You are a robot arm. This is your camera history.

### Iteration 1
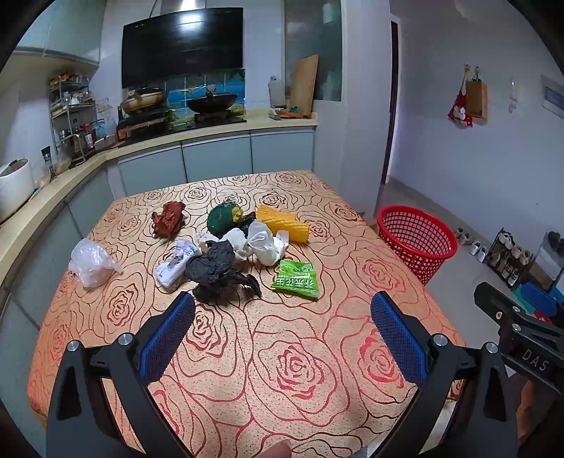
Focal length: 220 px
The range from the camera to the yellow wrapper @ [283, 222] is 347 mm.

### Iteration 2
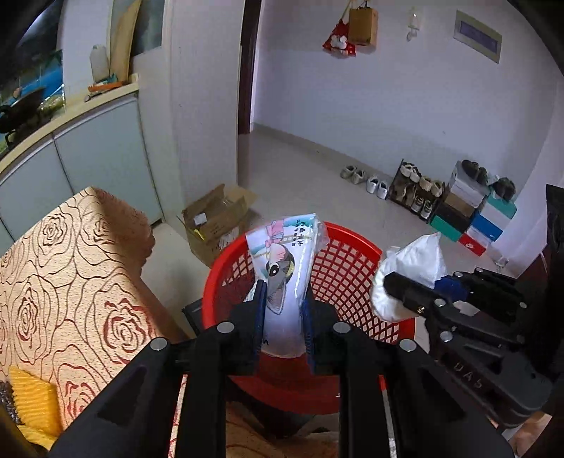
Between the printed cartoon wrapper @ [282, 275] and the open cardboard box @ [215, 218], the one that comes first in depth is the printed cartoon wrapper.

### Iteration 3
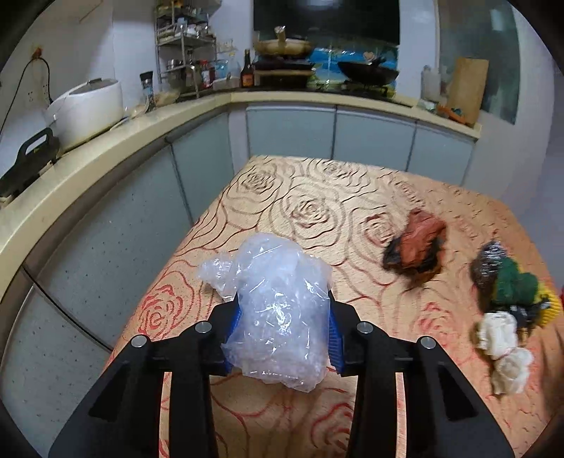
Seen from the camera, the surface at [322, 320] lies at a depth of 92 mm.
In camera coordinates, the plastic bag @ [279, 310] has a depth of 90 mm.
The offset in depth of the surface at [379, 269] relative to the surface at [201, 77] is -587 mm.
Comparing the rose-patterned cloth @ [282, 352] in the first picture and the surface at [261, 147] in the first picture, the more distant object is the surface at [261, 147] in the first picture.
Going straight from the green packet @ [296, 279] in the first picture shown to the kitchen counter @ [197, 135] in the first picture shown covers 979 mm.

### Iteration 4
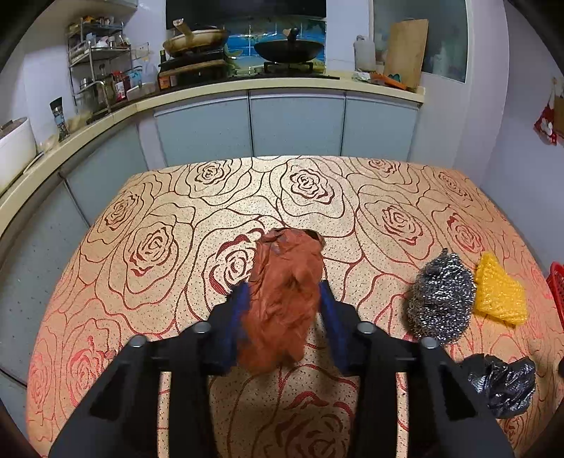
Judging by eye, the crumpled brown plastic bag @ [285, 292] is 108 mm from the camera.
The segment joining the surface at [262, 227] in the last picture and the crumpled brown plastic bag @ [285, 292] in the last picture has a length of 110 mm.
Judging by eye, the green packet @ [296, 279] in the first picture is 273 mm from the camera.
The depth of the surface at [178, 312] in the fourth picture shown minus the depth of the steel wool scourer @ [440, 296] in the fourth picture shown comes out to 38 mm.
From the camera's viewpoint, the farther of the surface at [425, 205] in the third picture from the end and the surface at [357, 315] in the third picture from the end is the surface at [425, 205] in the third picture from the end.
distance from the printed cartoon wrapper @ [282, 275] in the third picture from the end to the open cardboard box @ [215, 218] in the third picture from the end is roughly 824 mm
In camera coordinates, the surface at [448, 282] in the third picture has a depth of 189 mm.
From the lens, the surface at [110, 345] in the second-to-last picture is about 270 mm away.
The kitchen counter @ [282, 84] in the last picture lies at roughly 634 mm from the camera.
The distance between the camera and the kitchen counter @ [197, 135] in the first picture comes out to 954 mm.
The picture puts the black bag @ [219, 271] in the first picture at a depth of 234 mm.
